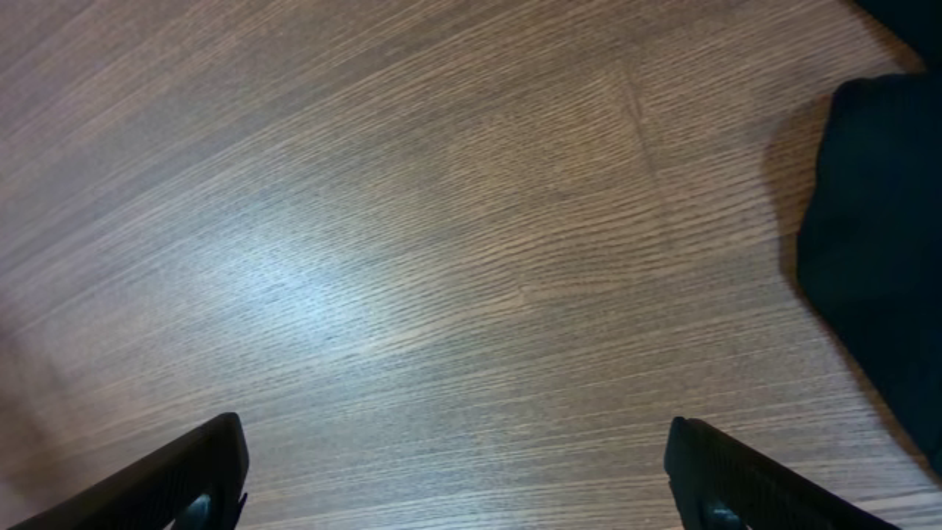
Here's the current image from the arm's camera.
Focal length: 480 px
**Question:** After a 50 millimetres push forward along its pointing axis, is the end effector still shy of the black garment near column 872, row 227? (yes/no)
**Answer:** yes

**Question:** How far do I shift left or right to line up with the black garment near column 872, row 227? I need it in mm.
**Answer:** For the black garment near column 872, row 227: 162 millimetres to the right.

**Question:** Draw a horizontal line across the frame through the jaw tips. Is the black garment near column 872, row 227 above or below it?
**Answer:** In the frame, the black garment near column 872, row 227 is above the jaw tips.

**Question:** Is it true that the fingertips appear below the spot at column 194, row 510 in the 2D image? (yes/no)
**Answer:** No.

